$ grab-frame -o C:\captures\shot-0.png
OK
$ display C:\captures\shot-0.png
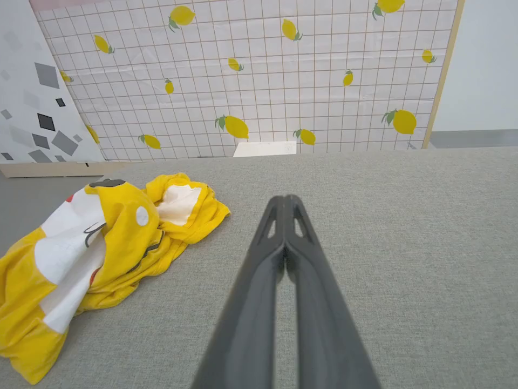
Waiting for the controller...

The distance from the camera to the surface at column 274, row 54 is 30.8 inches.
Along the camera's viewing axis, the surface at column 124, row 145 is 41.0 inches out.
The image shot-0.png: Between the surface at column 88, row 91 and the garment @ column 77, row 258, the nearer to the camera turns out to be the garment @ column 77, row 258.
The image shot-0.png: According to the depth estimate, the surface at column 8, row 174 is 47.1 inches from the camera.
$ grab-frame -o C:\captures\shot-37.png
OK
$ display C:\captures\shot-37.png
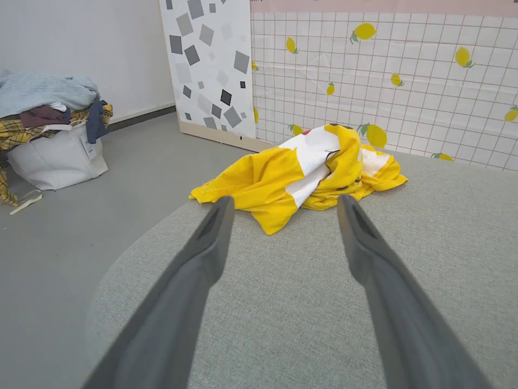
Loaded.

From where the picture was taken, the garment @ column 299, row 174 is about 12.4 inches away.
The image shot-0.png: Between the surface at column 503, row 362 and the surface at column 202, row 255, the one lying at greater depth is the surface at column 202, row 255.
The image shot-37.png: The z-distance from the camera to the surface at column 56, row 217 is 38.3 inches.
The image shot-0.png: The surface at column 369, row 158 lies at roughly 16.3 inches from the camera.
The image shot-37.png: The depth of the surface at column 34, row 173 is 41.6 inches.
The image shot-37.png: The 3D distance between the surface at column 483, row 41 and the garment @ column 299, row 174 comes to 32.2 inches.
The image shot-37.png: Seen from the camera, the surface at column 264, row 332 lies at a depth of 9.1 inches.
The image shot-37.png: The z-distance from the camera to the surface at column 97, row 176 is 46.5 inches.
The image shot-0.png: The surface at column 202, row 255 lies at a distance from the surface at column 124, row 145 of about 36.3 inches.
